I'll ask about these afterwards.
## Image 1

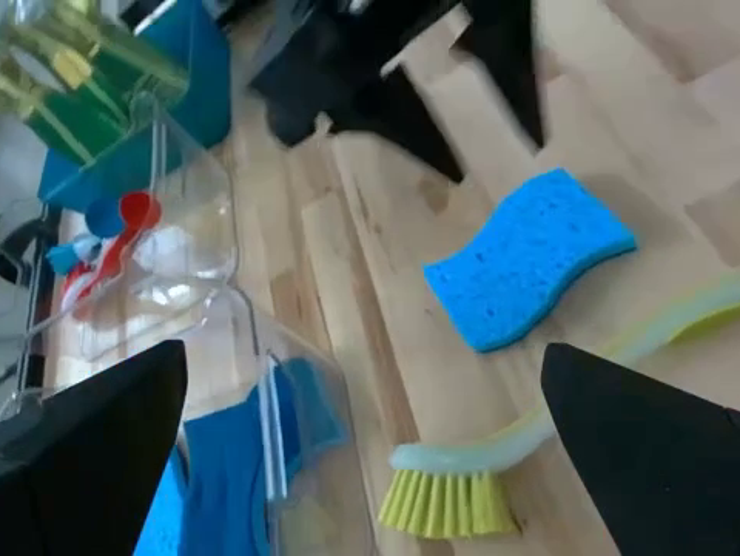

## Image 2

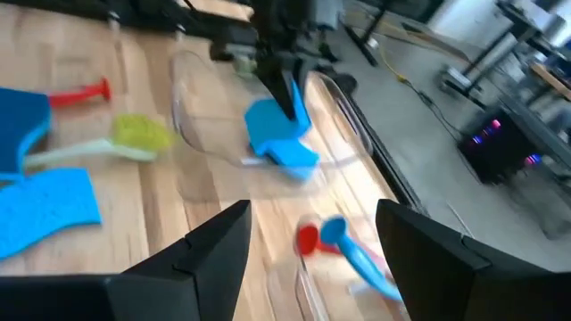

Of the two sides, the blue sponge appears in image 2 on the left.
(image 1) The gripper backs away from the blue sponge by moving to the left.
